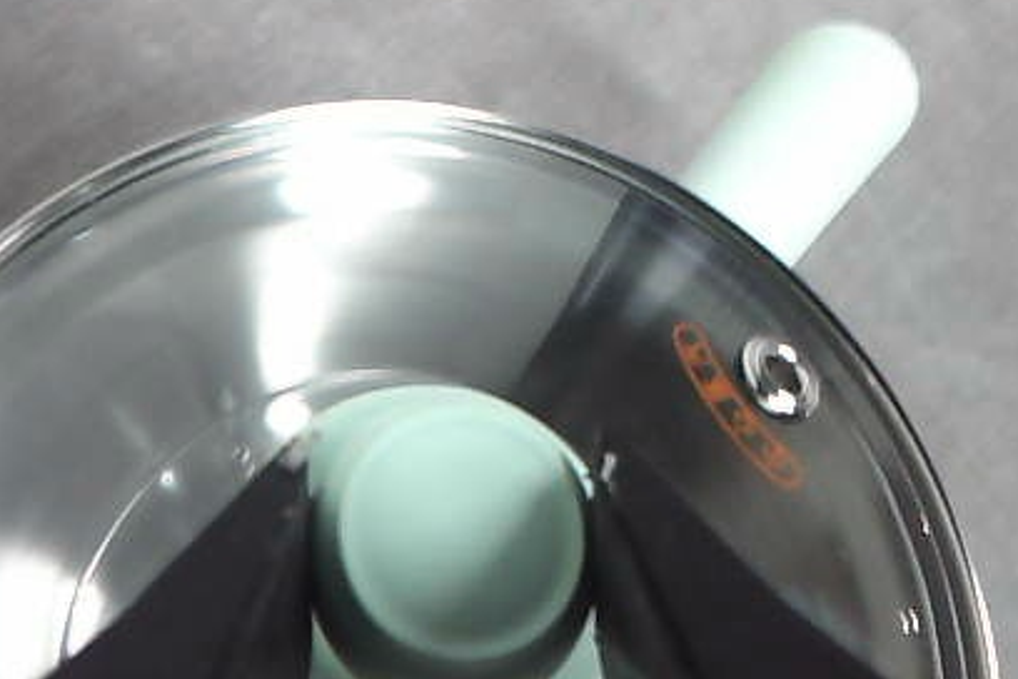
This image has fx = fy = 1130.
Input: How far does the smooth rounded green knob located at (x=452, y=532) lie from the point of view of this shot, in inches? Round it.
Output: 4
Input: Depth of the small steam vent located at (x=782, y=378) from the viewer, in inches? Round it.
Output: 7
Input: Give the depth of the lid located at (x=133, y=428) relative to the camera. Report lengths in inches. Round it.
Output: 7
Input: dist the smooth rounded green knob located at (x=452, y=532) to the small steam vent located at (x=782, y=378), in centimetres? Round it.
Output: 9
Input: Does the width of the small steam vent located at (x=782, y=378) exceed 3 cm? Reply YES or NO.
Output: NO.
